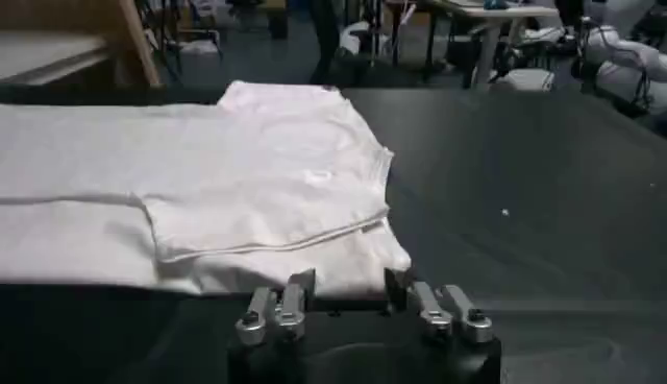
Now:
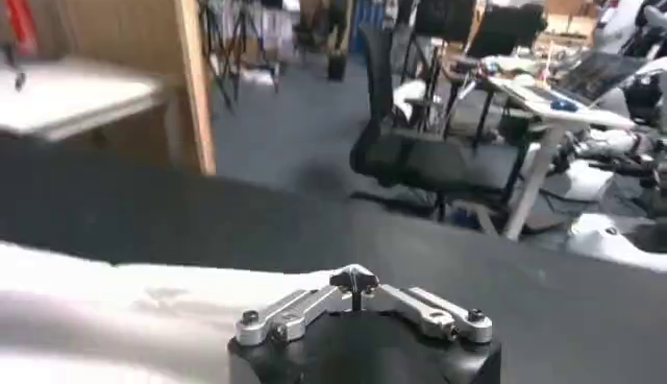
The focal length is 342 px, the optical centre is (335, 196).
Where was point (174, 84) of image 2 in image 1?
[116, 40]
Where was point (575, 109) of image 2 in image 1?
[507, 7]
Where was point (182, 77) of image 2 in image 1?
[124, 30]
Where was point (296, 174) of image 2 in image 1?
hidden
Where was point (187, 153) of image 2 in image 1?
hidden
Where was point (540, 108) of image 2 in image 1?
[475, 10]
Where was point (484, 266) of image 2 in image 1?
[430, 104]
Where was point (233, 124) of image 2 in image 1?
hidden
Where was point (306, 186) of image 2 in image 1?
hidden
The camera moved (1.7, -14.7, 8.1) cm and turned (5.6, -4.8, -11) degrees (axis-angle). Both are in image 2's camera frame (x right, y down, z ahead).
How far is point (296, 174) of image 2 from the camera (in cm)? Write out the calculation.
Match in image 1: hidden, so can't triangulate
Estimated depth: about 248.4 cm
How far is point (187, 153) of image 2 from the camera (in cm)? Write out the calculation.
Match in image 1: hidden, so can't triangulate
Estimated depth: about 127.1 cm
